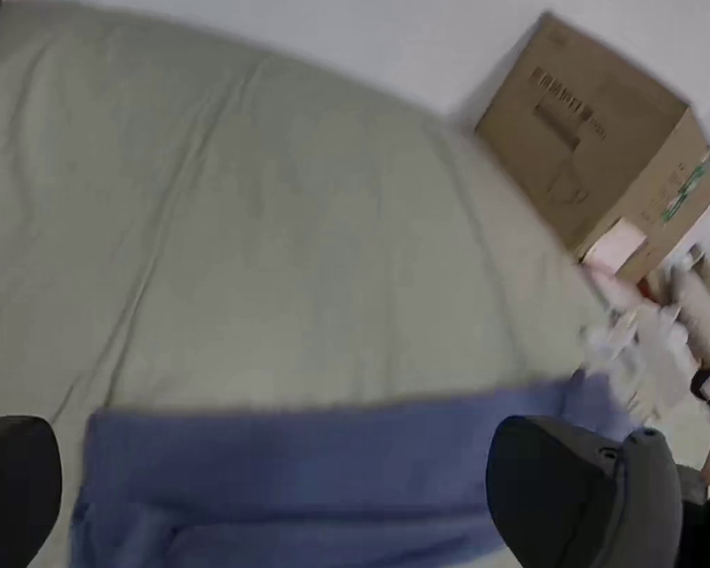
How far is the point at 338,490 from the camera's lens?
286 mm

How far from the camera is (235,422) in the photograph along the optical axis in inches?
11.05

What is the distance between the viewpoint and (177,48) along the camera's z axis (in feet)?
2.145

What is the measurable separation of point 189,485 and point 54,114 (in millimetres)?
471

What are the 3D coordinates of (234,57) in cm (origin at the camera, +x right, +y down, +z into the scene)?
(-25.2, -50.3, 74.5)

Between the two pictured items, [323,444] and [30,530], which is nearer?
[30,530]

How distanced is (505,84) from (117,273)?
4.313ft

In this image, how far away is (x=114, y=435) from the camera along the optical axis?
0.736 feet

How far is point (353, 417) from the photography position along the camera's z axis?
0.338 m

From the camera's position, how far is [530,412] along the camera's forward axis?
46.5 centimetres

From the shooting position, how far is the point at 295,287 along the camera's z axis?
1.320ft

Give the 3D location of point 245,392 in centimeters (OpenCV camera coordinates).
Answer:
(-8.5, 8.9, 30.1)

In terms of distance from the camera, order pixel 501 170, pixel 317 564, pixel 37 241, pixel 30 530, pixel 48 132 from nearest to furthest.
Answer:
pixel 30 530
pixel 317 564
pixel 37 241
pixel 48 132
pixel 501 170

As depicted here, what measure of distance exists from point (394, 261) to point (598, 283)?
2.351 ft

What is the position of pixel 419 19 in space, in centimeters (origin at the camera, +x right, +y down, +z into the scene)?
(21.7, -73.8, 95.6)

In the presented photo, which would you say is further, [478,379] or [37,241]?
[478,379]

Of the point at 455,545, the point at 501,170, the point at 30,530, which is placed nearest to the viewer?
the point at 30,530

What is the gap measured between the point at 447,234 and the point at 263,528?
0.524m

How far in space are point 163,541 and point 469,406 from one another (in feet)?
1.074

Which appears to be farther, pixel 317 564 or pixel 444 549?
pixel 444 549

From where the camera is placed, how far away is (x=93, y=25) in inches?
22.80

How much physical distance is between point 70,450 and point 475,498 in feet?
1.135

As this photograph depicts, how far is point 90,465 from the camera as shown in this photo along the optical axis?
20.4cm
